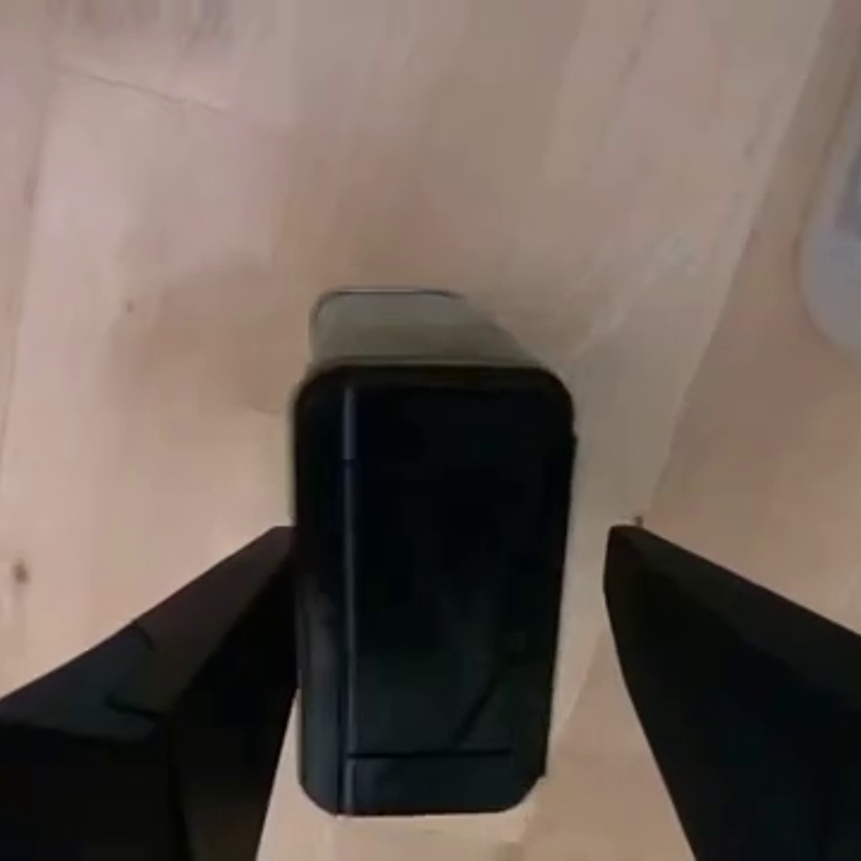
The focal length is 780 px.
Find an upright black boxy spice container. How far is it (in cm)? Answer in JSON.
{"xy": [431, 575], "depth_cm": 8.7}
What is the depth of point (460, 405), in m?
0.083
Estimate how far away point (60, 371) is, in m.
0.159
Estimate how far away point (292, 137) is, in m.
0.149
